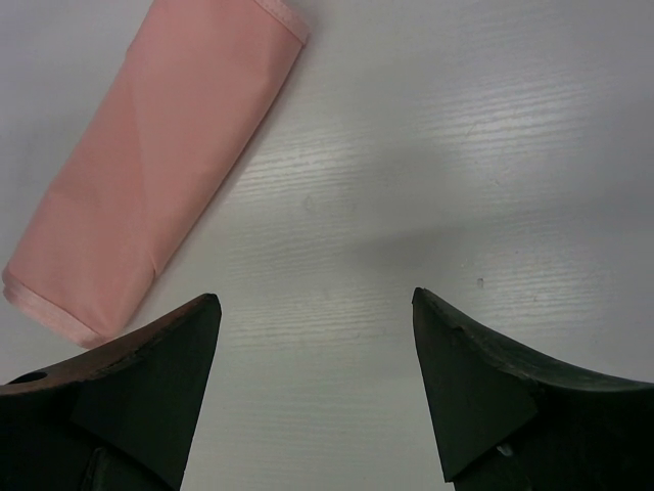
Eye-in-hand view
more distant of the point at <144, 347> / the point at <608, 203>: point at <608, 203>
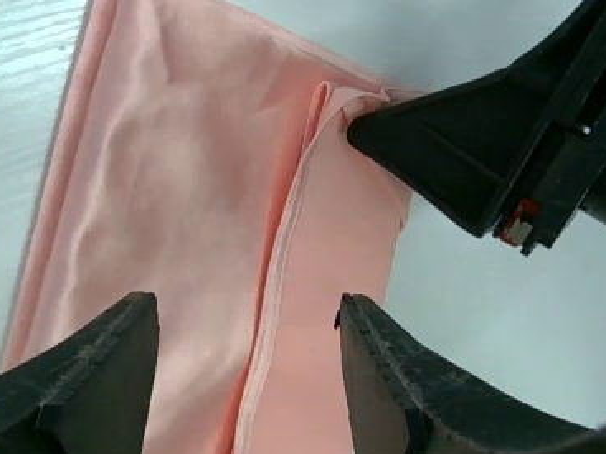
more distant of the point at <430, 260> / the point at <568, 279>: point at <568, 279>
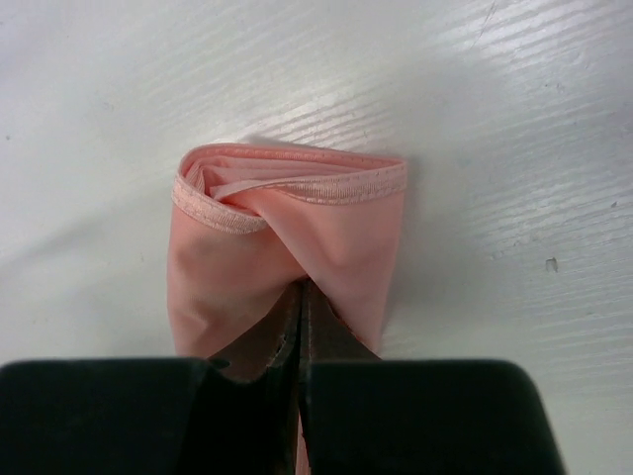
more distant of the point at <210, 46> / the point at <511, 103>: point at <210, 46>
